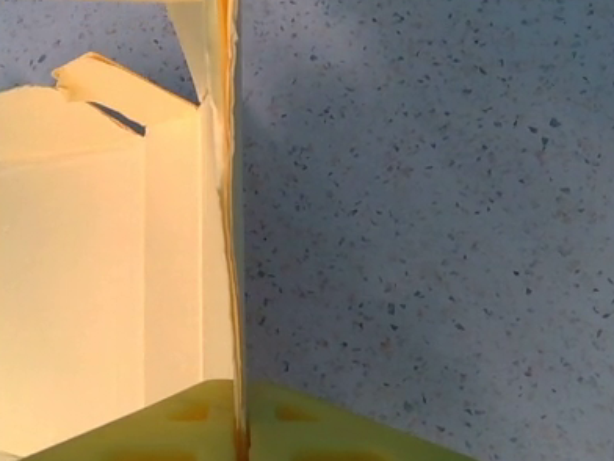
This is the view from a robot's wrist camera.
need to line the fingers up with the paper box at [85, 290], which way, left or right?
left
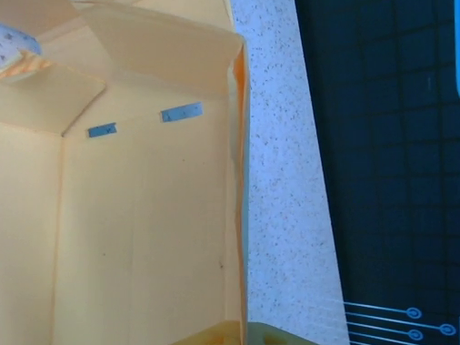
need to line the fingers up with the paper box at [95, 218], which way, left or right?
left
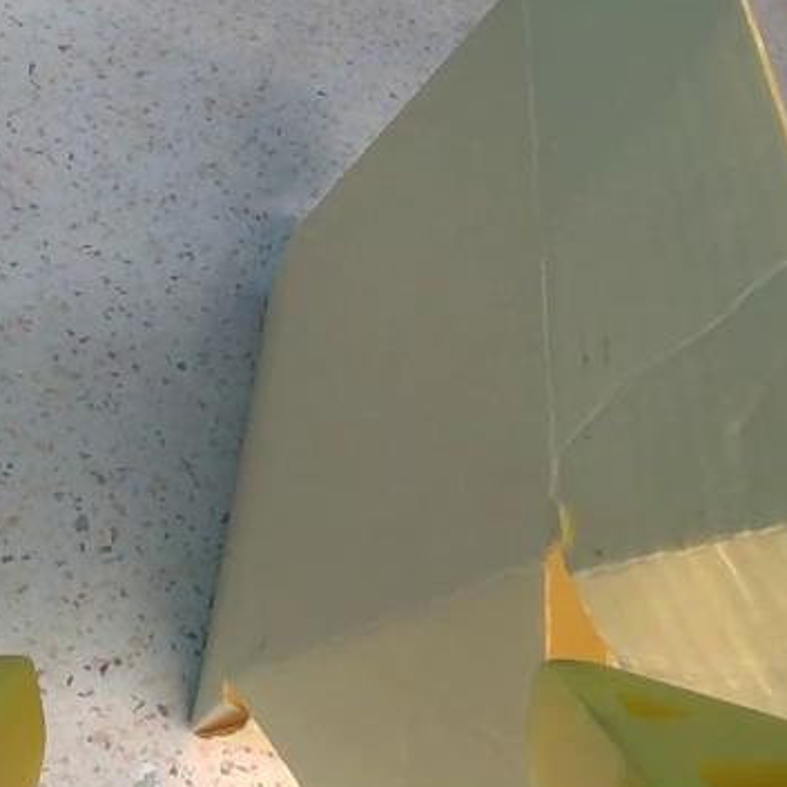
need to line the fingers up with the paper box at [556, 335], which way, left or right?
right
